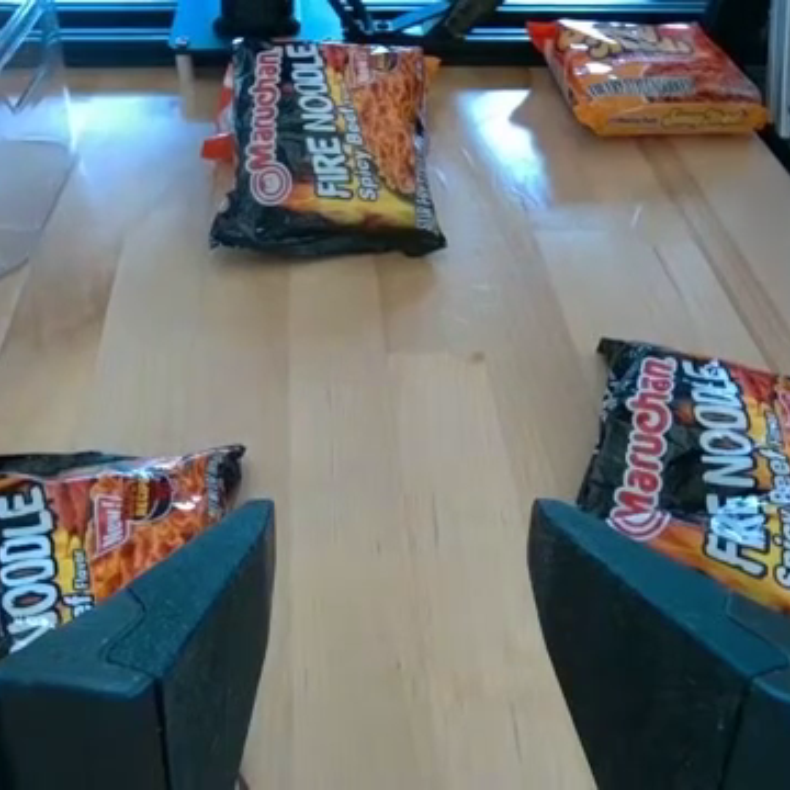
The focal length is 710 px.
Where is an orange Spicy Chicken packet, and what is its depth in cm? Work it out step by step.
Location: (650, 80)
Edges: (556, 77), (745, 77)
Size in the image = 745 − 556 = 189 px
Physical size ≈ 12.5 cm
Depth = focal length × physical size ÷ size in the image = 710 × 12.5 ÷ 189 = 47.0 cm
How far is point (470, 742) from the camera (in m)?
0.234
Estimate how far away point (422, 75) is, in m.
0.414
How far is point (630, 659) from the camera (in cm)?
7.6
